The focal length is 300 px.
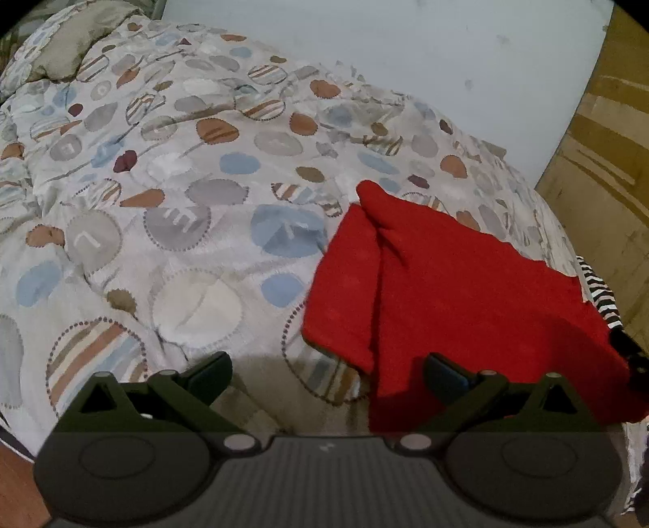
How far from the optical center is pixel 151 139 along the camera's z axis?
0.312 metres

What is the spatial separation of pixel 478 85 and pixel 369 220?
4.566ft

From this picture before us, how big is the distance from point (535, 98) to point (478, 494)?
174.0 cm

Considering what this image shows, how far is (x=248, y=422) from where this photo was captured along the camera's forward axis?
15.4 cm

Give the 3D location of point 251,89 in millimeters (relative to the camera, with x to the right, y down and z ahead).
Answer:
(-138, -346, 448)

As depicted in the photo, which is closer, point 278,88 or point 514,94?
point 278,88

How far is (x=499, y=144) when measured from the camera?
4.132 ft

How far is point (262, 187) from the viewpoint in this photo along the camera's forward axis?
30.6 cm

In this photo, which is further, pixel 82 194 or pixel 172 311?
pixel 82 194

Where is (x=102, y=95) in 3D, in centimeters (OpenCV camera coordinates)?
(-42.3, -35.0, 36.0)

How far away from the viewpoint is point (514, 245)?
0.460m

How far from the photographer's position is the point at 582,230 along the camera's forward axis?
93.9cm

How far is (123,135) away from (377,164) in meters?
0.393

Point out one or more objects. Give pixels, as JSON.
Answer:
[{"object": "red cloth", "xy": [458, 293]}]

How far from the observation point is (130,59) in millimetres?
389

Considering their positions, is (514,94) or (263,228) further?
(514,94)

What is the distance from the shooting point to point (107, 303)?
0.586ft

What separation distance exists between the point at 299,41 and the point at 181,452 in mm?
1589
